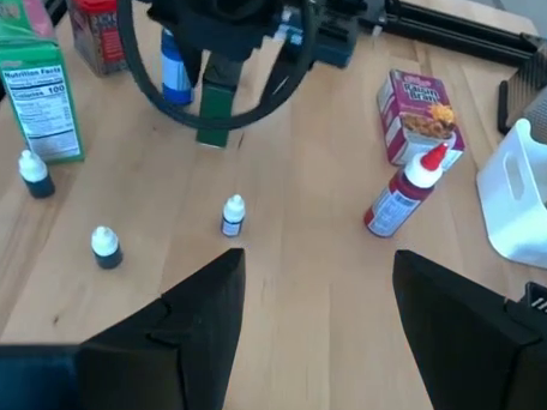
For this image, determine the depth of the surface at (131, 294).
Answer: 30.6 cm from the camera.
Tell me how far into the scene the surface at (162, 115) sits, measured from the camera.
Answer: Roughly 41.2 cm from the viewpoint.
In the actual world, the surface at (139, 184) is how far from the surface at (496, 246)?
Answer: They're about 36.4 cm apart.
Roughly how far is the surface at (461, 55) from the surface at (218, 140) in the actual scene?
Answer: About 45.3 cm.
